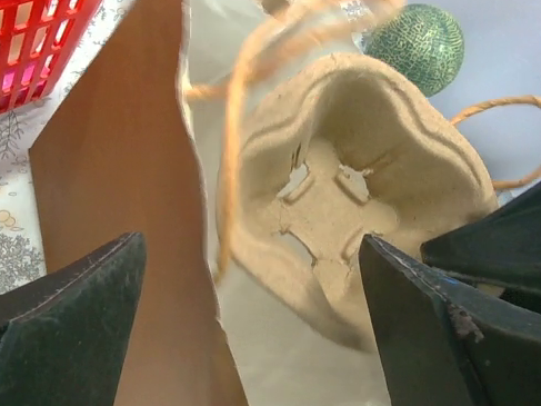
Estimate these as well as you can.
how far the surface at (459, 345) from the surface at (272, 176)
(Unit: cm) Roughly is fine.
roughly 11 centimeters
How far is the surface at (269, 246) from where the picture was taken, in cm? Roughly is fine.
roughly 16 centimeters
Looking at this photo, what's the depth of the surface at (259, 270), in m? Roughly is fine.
roughly 0.15 meters
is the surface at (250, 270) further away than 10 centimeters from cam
yes
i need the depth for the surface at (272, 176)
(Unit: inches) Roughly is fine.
roughly 7 inches
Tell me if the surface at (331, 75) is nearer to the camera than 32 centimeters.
yes
